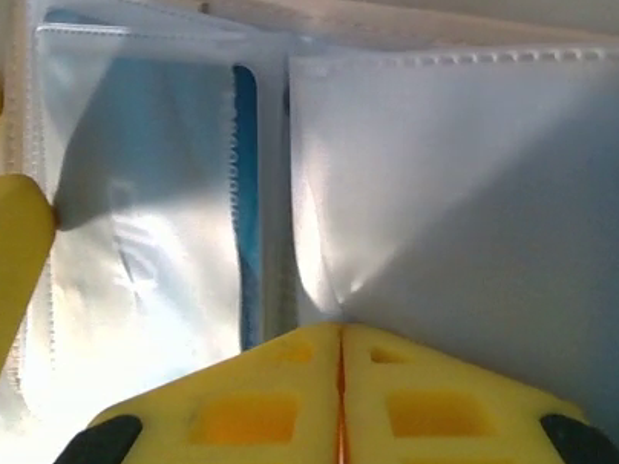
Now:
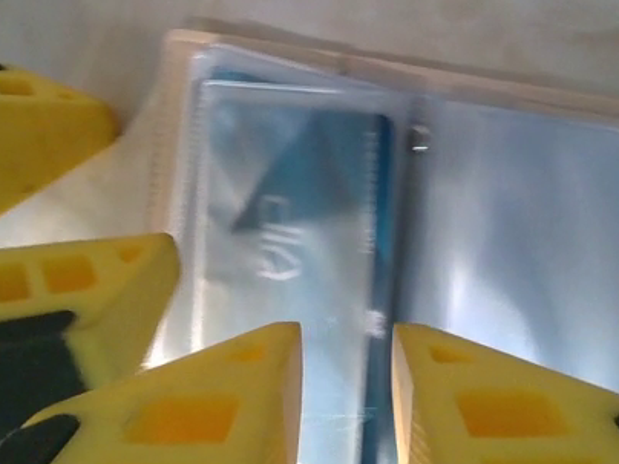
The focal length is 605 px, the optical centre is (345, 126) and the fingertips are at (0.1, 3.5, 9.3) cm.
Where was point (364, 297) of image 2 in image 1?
[236, 308]
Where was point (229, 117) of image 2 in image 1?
[63, 71]
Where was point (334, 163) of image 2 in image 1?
[182, 136]
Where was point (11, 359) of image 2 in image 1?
out of view
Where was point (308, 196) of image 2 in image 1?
[160, 176]
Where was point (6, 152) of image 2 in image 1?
out of view
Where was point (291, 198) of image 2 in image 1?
[141, 180]
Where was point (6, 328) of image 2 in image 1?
out of view
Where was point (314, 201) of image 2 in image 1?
[167, 181]
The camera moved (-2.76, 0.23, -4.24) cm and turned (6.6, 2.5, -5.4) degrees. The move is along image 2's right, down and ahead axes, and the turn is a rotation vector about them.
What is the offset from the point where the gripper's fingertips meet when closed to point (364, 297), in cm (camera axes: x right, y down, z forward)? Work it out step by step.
In image 1: (236, 308)
Lens distortion: small
Corrected for the turn = (236, 308) rotated by (-6.6, -2.5, 5.4) degrees = (182, 376)
Parallax in x = 182 - 364 = -182 px
Pixels from centre = 182 - 345 = -163 px
Depth = (focal length * move right - pixels from centre * move ahead) / parallax = (605 * (-2.76) - (-163) * (-4.24)) / (-182) = (-1669.8 - 691.12) / (-182) = -2360.92 / (-182) = 13.0 cm
Right of the camera = (x - centre x) * depth / focal length = (364 - 345) * 13.0 / 605 = 0.4 cm
Down from the camera = (y - centre y) * depth / focal length = (297 - 126) * 13.0 / 605 = 3.7 cm
Offset = (right, down, depth) - fingertips = (0.4, 3.7, 13.0) - (0.1, 3.5, 9.3) = (0.3, 0.2, 3.7) cm
Between the fingers? no
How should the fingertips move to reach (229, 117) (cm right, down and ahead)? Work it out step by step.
In image 1: (63, 71)
Lens distortion: small
Corrected for the turn = (63, 71) rotated by (-6.6, -2.5, 5.4) degrees = (35, 112)
Parallax in x = 35 - 229 = -194 px
Pixels from centre = 35 - 345 = -310 px
Depth = (focal length * move right - pixels from centre * move ahead) / parallax = (605 * (-2.76) - (-310) * (-4.24)) / (-194) = (-1669.8 - 1314.4) / (-194) = -2984.2 / (-194) = 15.4 cm
Right of the camera = (x - centre x) * depth / focal length = (229 - 345) * 15.4 / 605 = -3.0 cm
Down from the camera = (y - centre y) * depth / focal length = (117 - 126) * 15.4 / 605 = -0.2 cm
Offset = (right, down, depth) - fingertips = (-3.0, -0.2, 15.4) - (0.1, 3.5, 9.3) = (-3.1, -3.7, 6.1) cm
Between the fingers? no
